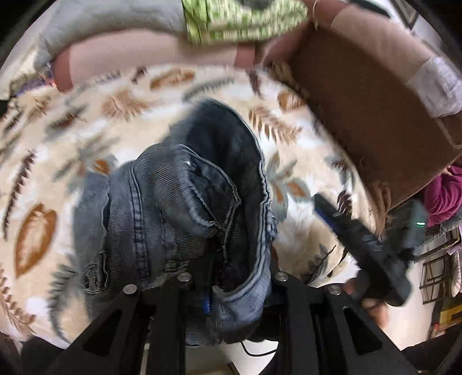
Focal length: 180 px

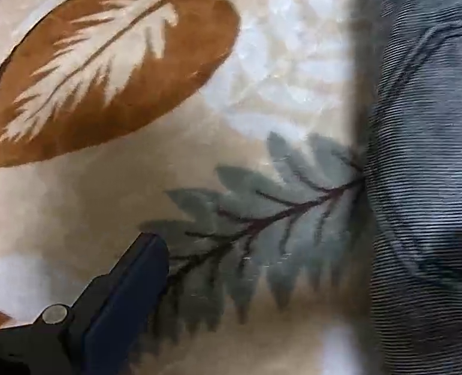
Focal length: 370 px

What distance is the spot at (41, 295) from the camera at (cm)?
14.9 cm
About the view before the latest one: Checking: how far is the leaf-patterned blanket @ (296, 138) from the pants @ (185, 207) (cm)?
40.0 cm
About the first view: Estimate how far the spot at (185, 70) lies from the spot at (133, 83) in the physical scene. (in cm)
18.4 cm
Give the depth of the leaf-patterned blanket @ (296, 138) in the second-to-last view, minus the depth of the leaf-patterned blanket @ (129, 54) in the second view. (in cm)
24.9 cm
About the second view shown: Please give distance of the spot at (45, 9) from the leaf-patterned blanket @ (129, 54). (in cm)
7.6 cm
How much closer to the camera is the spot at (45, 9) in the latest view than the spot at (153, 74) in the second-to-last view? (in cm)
23.4 cm
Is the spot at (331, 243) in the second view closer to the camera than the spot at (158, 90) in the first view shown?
Yes
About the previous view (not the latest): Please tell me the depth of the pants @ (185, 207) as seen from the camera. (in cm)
11.9 cm
